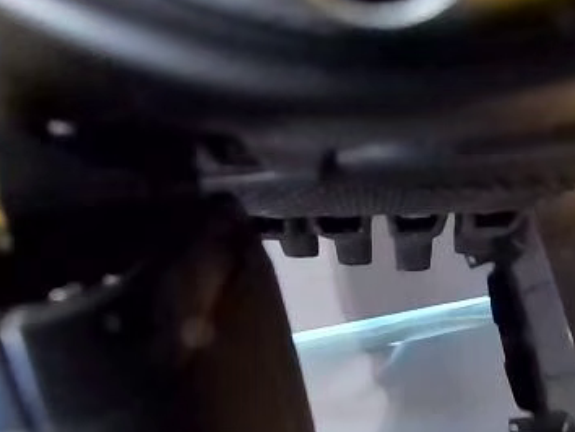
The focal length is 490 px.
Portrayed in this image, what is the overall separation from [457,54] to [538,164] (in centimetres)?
1.9

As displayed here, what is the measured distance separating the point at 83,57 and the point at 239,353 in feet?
0.11

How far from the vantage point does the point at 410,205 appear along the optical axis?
0.07 metres

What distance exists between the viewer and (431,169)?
63 millimetres

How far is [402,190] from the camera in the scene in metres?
0.07

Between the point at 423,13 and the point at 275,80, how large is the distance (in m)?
0.02

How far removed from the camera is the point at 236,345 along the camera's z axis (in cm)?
5.5

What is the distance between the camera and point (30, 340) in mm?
43

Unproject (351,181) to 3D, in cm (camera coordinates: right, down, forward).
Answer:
(0.8, -0.4, 6.3)

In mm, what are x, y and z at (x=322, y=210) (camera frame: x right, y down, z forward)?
(5, -1, 76)

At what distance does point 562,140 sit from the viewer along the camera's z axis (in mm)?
57

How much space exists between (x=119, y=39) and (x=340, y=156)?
26 millimetres

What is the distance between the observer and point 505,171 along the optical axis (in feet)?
0.21

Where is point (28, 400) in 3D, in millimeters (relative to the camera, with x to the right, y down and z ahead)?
(-23, 16, 44)

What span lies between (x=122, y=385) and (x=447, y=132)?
4.5 centimetres

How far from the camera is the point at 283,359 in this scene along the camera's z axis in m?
0.06

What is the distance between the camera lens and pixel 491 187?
0.222ft
